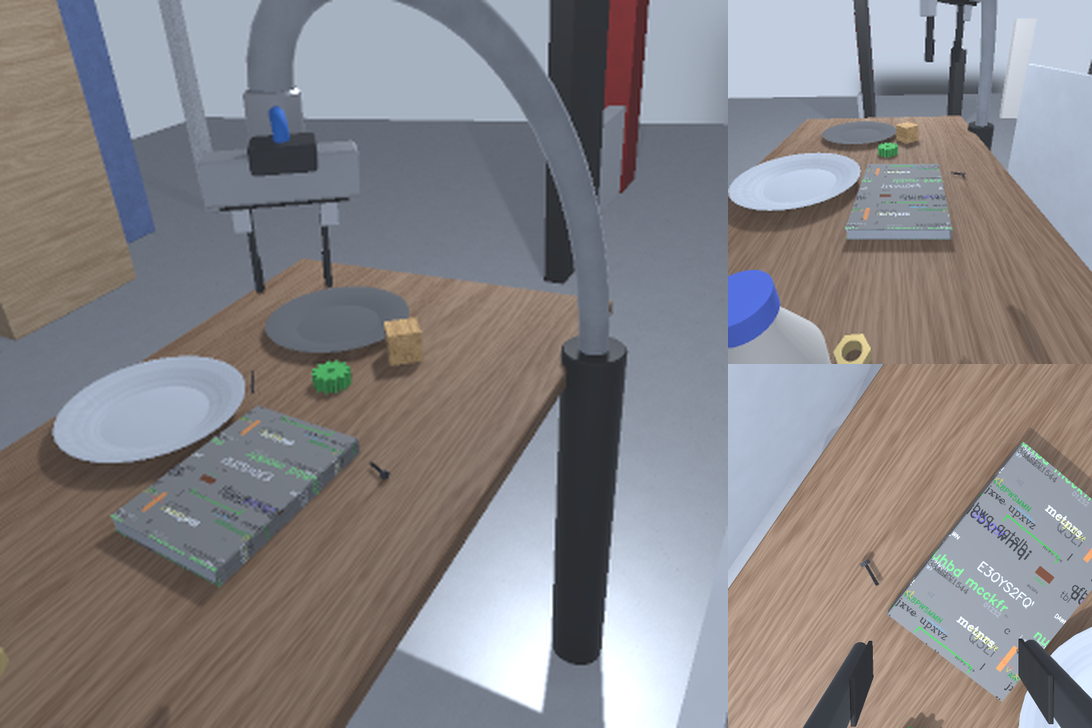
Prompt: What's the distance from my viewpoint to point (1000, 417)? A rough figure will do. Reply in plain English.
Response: The camera is 15 inches from point (1000, 417).

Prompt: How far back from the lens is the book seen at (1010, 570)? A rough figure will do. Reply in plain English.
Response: The book seen at (1010, 570) sits about 14 inches away.

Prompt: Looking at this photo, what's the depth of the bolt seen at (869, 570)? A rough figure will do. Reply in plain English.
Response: It's about 15 inches away.

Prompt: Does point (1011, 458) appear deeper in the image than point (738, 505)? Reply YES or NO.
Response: NO

